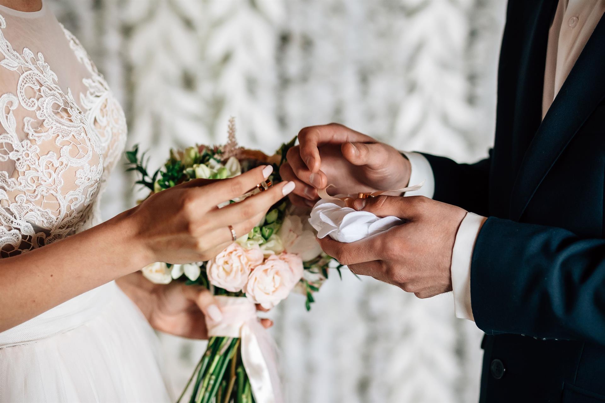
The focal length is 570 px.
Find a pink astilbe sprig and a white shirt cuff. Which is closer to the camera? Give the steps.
Pink astilbe sprig: pixel (231, 142), depth ~ 72.6 cm
White shirt cuff: pixel (463, 264), depth ~ 56.5 cm
Compare the depths: 56.5 < 72.6
Closer to the camera: white shirt cuff
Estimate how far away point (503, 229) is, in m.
0.557
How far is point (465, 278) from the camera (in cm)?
56.8
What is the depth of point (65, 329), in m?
0.673
